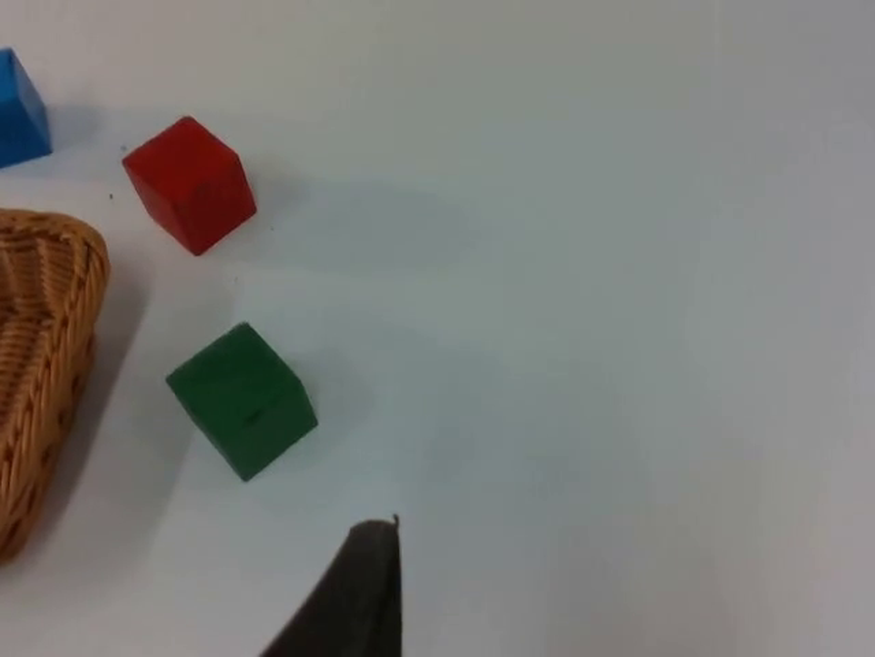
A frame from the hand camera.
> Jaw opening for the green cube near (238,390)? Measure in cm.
4.9
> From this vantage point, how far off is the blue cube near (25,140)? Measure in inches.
21.0
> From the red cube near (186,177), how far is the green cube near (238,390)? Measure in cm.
14.3
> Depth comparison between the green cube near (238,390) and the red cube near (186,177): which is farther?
red cube
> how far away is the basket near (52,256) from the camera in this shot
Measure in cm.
44.1
